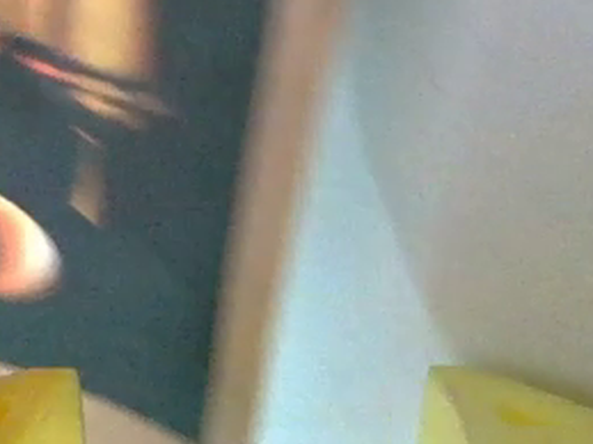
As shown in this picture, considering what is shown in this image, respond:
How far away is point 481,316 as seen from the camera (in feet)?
0.295

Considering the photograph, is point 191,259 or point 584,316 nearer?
point 584,316

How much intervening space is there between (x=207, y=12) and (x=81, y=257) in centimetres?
3.9

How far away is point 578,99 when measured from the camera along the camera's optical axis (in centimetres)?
7.9

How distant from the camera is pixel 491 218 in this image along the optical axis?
0.284ft

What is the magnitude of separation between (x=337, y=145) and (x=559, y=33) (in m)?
0.027

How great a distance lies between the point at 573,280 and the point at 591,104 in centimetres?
1.6

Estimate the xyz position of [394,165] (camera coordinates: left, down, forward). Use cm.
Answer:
(-1.0, -0.6, 9.3)

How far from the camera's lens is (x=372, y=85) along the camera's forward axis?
0.302 feet

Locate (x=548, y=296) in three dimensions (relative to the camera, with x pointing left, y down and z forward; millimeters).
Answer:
(-23, 6, 85)

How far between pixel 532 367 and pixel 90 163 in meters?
0.057

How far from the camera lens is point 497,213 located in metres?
0.086

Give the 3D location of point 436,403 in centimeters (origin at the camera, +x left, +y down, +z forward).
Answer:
(-1.3, 1.7, 9.2)

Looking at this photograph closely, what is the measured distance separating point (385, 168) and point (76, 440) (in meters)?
0.042

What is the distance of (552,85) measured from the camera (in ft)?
0.262

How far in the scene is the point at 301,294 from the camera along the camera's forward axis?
105mm

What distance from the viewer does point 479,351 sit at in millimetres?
91

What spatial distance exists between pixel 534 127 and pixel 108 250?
0.189 ft

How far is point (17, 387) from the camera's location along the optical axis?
86mm
